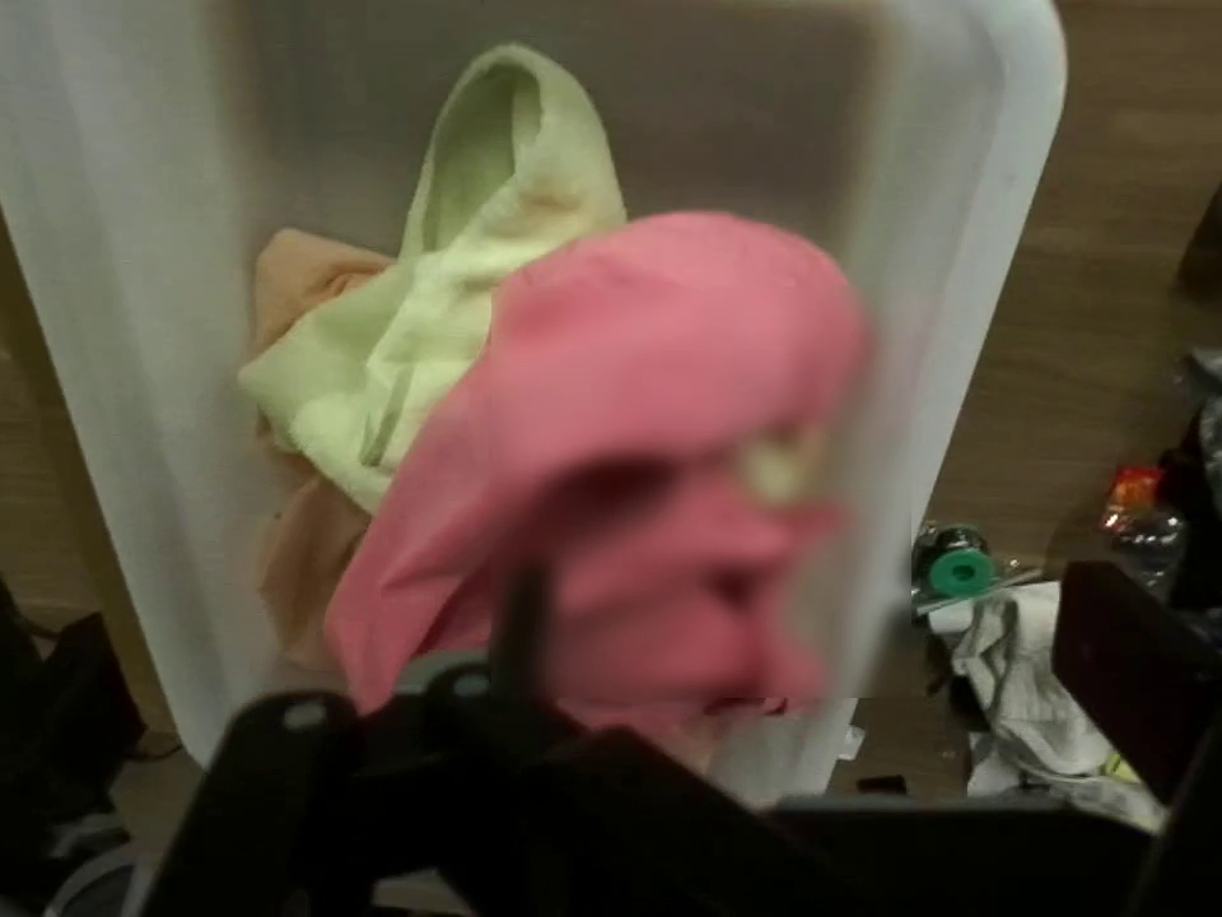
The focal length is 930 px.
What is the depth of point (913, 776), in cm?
92.1
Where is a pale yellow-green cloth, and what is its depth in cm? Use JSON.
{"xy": [351, 380], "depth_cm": 34.3}
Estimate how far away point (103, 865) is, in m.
1.811
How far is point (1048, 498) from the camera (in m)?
0.712
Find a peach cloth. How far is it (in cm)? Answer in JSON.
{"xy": [311, 269], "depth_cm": 35.0}
